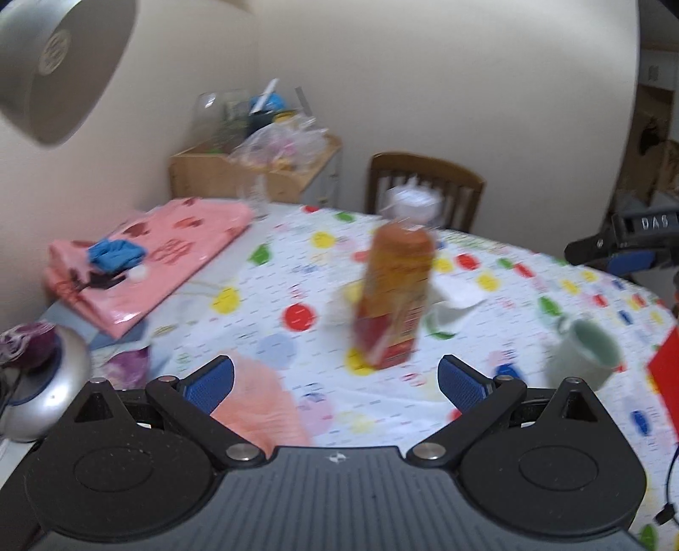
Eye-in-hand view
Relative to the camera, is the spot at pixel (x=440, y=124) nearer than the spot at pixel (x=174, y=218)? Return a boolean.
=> false
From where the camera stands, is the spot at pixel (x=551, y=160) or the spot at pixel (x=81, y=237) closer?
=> the spot at pixel (x=81, y=237)
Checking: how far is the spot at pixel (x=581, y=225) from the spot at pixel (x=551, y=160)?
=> Close to 36.4 cm.
